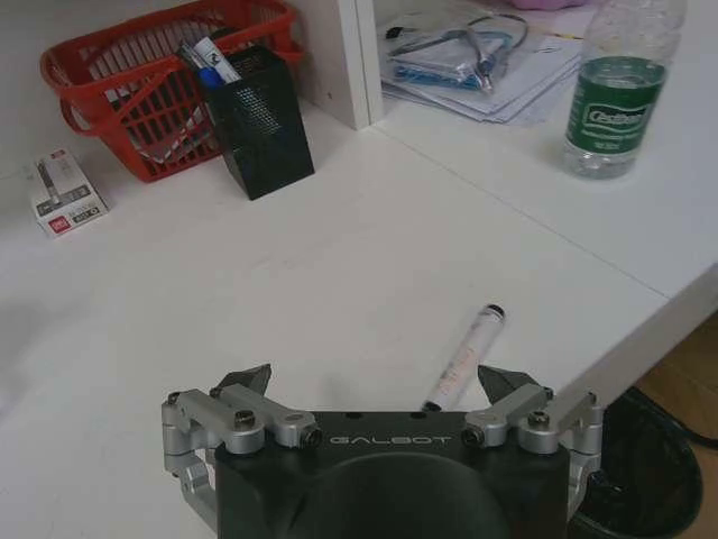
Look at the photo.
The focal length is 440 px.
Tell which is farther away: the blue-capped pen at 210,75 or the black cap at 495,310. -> the blue-capped pen
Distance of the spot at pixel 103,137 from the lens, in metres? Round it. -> 0.43 metres
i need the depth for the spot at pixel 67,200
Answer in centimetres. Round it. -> 43 centimetres
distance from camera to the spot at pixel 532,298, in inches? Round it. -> 12 inches
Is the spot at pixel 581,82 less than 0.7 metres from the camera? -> yes
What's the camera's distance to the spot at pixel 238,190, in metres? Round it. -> 0.44 metres
